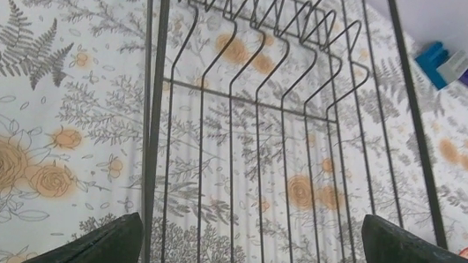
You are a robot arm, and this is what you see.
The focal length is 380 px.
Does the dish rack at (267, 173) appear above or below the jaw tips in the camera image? above
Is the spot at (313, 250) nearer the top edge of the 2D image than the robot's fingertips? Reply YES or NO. NO
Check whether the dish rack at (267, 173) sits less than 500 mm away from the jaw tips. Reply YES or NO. YES
